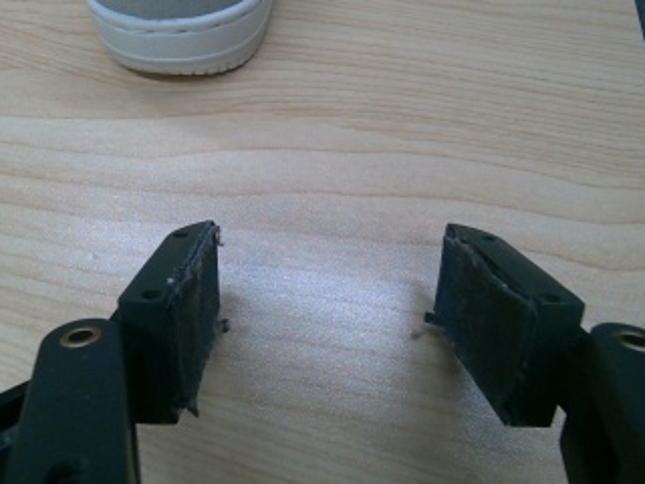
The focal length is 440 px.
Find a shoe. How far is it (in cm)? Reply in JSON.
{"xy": [186, 37], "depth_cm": 13.0}
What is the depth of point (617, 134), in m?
0.137
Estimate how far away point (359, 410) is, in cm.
9.7
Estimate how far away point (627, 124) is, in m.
0.140
